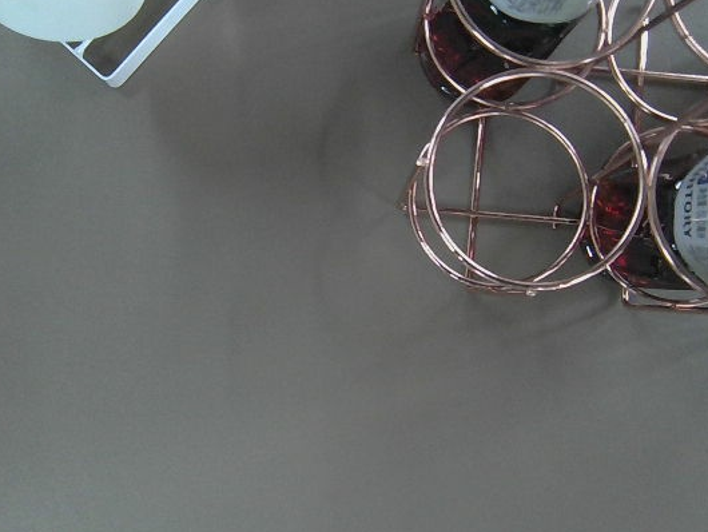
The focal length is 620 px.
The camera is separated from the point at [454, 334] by 36cm.
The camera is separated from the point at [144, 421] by 36cm.
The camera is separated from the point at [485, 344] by 36cm.
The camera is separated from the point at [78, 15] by 28cm.
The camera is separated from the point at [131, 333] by 36cm.
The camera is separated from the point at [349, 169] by 36cm.
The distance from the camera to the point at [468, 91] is 33cm.
